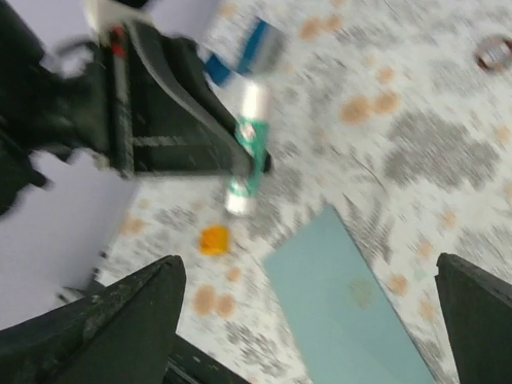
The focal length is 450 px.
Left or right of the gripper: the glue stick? Left
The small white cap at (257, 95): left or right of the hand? Left
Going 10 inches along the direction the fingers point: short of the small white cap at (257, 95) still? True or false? False
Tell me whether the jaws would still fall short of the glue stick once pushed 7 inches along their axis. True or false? False
